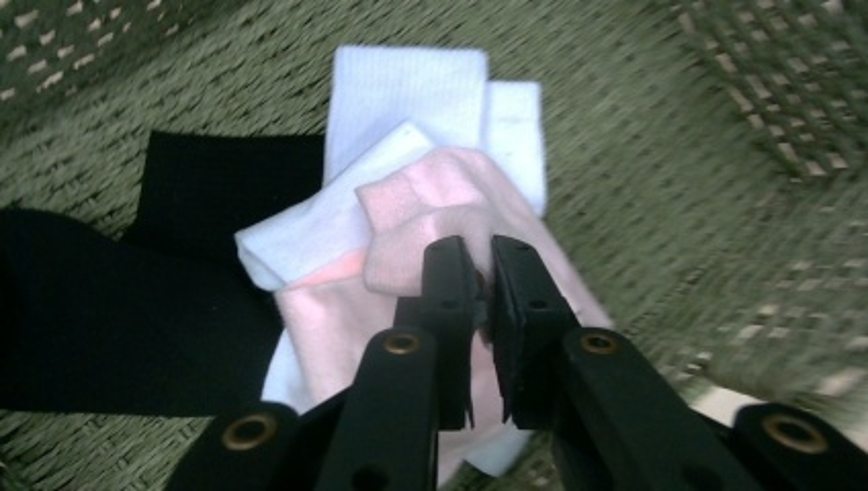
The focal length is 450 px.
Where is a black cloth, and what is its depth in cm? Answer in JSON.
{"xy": [140, 322], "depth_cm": 17.0}
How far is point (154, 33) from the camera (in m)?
0.198
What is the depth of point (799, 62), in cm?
20.3
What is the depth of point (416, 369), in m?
0.065
